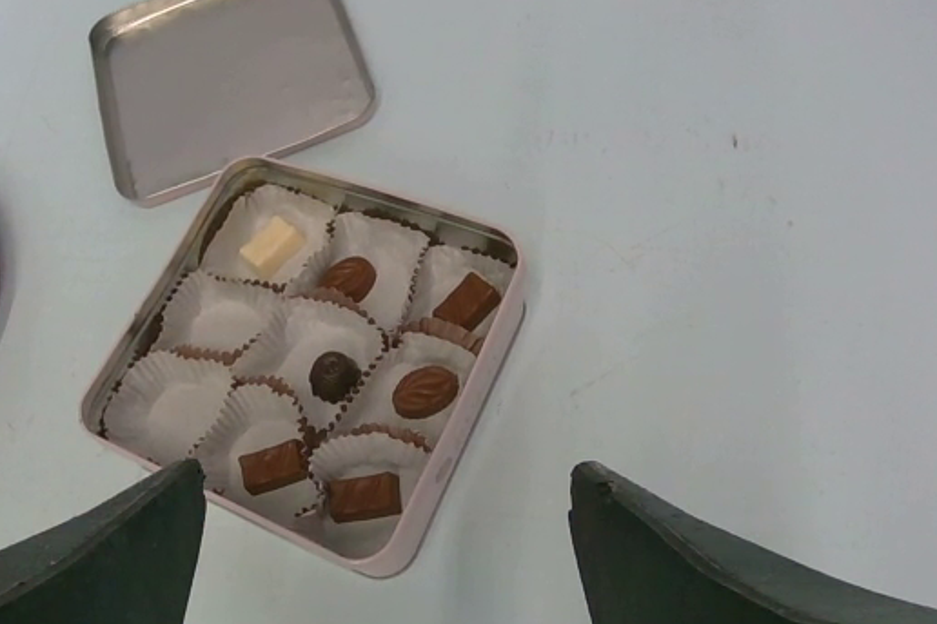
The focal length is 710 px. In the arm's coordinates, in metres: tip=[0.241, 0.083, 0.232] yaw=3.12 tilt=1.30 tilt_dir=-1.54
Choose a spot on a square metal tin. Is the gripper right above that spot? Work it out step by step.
Square metal tin: at (233, 64)
Where the gripper would land: (473, 601)
Error right in the picture ≈ -0.151 m
Error up in the picture ≈ 0.372 m
Picture right, in the arm's axes = (cos(yaw), sin(yaw)) = (cos(3.12), sin(3.12)) = (-1.000, 0.022)
Picture up, in the arm's axes = (-sin(yaw), cos(yaw)) = (-0.022, -1.000)
Move = error right * picture right + error up * picture up = -0.151 * (-1.000, 0.022) + 0.372 * (-0.022, -1.000) = (0.143, -0.375) m
New position = tip + move = (0.241, 0.083) + (0.143, -0.375) = (0.384, -0.292) m
Distance to move = sqrt(0.143^2 + (-0.375)^2) = 0.401 m
Lined up (within 0.02 m)? 0.401 >= 0.02, so no
